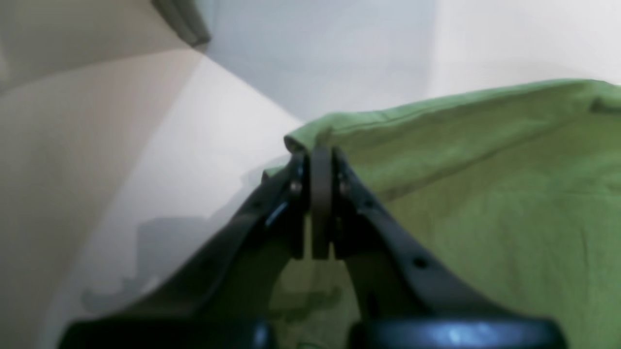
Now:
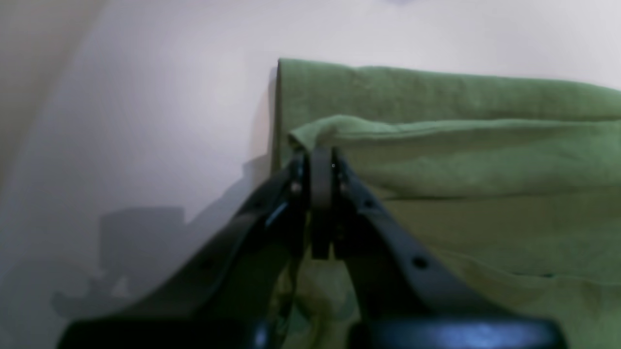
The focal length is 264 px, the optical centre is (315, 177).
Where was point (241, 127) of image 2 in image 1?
hidden
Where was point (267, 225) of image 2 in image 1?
on the gripper
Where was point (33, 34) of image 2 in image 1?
[66, 203]
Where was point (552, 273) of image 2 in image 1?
out of view
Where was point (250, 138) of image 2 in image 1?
hidden
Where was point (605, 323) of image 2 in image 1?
out of view
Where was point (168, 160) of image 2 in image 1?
hidden
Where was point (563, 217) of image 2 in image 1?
out of view
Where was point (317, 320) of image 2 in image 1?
out of view
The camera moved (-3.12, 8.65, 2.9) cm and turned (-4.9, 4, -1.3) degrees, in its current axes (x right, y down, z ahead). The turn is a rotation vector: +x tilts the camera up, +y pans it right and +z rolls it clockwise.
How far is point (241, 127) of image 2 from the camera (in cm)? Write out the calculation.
In image 1: hidden, so can't triangulate
Depth ≈ 16.8 cm
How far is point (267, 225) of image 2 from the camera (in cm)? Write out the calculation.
In image 1: it moves with the camera, so can't triangulate
Depth ≈ 7.8 cm
